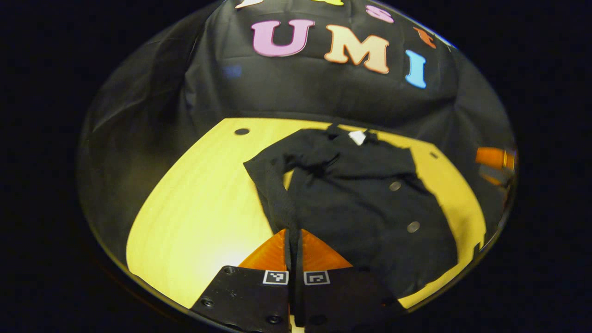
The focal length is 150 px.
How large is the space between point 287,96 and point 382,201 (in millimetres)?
656

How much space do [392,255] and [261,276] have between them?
196 mm

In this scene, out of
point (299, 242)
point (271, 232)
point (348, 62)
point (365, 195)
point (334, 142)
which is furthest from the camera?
point (348, 62)

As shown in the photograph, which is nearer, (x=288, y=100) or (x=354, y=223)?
(x=354, y=223)

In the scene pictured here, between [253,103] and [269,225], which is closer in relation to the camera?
[269,225]

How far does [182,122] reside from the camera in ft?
1.809

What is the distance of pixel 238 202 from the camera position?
0.232m

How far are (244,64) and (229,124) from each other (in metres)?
0.390

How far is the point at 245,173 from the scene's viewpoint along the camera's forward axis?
11.47 inches

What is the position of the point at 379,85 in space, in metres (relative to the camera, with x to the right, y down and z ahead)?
(0.443, -0.492, 0.558)

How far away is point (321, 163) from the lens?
29.2 cm

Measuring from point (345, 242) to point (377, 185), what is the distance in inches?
6.07

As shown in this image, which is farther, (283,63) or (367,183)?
(283,63)

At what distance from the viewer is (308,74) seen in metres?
0.558

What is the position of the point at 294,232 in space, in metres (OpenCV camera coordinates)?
(-0.001, 0.072, 0.131)

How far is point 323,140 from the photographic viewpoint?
390mm

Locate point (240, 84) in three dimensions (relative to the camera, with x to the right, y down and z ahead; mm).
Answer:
(-279, -480, 593)

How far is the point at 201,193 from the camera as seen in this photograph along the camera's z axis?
0.771 ft

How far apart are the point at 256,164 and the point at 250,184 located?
44mm

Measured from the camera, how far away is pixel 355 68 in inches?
20.21

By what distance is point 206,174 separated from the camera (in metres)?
0.279

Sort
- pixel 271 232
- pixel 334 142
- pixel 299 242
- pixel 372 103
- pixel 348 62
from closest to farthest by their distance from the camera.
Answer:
1. pixel 299 242
2. pixel 271 232
3. pixel 334 142
4. pixel 348 62
5. pixel 372 103

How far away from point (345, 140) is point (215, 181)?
353 mm
